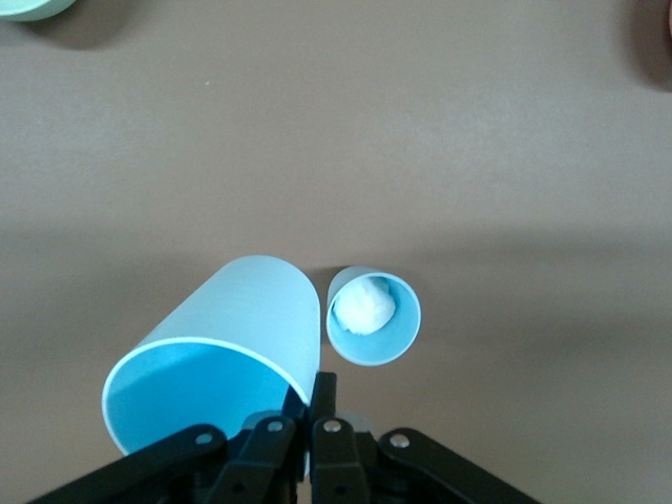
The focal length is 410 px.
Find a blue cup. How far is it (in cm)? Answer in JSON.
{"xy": [221, 362], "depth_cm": 19.0}
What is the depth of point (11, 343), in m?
0.373
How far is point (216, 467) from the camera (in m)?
0.109
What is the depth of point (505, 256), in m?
0.418
